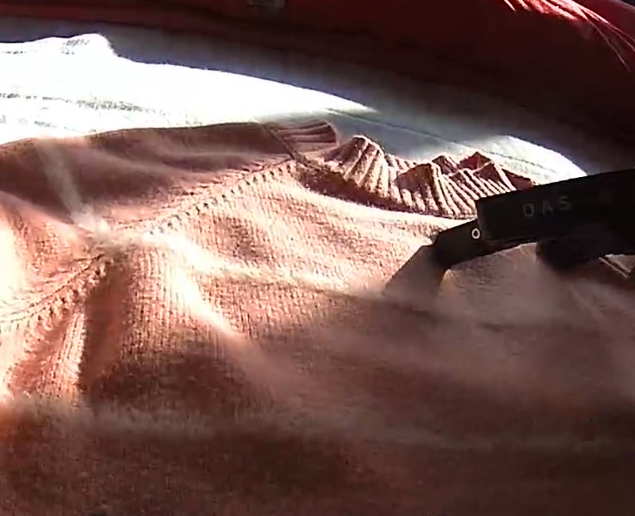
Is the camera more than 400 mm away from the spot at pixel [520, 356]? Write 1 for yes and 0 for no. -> 0
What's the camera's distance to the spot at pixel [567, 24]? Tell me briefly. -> About 665 mm.
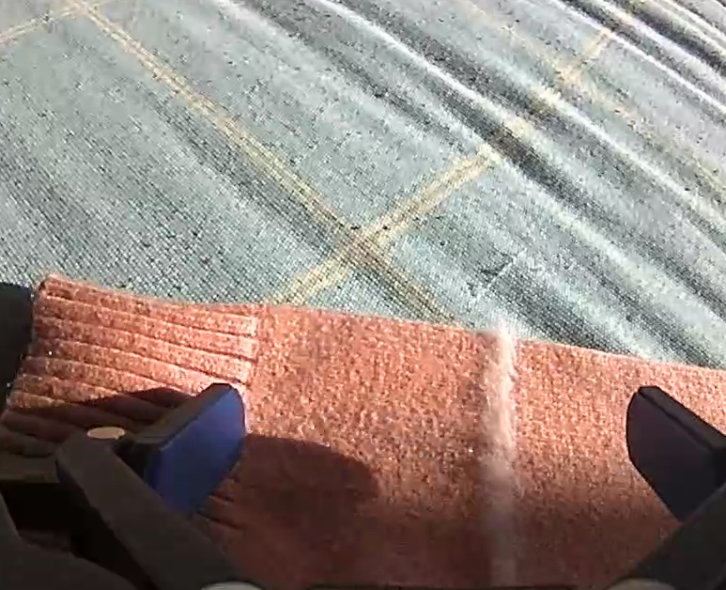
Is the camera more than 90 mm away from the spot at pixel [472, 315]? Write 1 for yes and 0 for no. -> 1
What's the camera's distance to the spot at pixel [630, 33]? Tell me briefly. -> About 338 mm.
